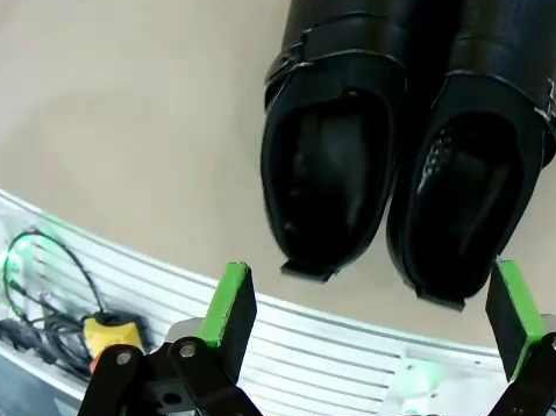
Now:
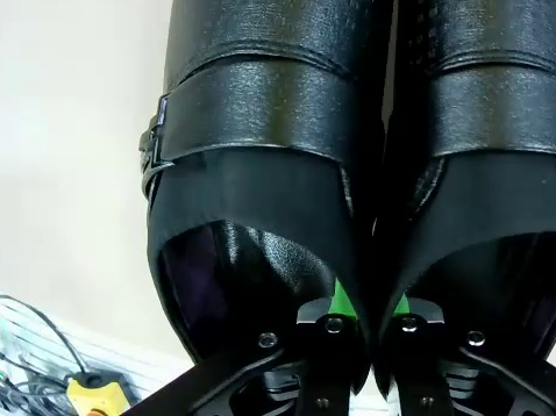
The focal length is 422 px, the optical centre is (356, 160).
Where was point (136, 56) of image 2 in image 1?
[217, 5]
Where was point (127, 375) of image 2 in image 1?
[145, 319]
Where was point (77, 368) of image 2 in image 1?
[96, 309]
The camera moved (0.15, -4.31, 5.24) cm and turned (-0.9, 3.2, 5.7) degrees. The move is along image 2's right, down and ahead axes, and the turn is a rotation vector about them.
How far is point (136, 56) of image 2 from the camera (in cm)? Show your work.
Match in image 1: (217, 5)
Lens distortion: too large to triangulate
Depth ≈ 21.3 cm
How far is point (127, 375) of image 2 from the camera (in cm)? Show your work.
Match in image 1: (145, 319)
Lens distortion: too large to triangulate
Depth ≈ 46.5 cm
